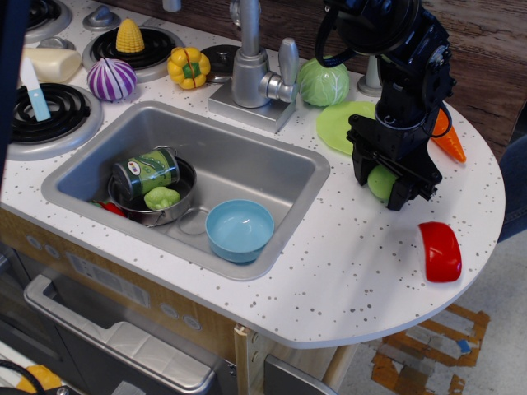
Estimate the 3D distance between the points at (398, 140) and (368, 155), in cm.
5.7
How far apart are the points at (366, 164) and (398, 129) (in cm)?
9.2
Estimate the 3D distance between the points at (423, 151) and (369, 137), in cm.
4.8
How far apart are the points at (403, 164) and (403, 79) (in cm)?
8.2
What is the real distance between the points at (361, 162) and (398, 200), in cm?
5.0
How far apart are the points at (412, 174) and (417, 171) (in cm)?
0.4
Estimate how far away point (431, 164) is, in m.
0.427
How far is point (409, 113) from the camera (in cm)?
38.3
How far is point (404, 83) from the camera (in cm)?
37.3
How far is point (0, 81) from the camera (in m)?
0.134
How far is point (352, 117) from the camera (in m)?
0.463
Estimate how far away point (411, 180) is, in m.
0.436
